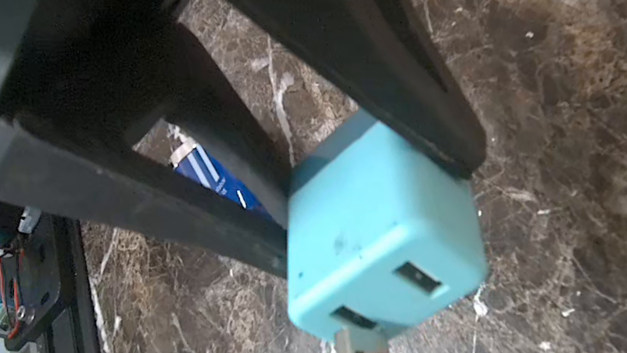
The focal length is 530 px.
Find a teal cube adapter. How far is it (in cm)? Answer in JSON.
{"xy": [386, 259], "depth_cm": 10.0}
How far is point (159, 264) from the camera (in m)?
0.320
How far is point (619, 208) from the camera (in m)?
0.188
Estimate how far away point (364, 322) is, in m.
0.113
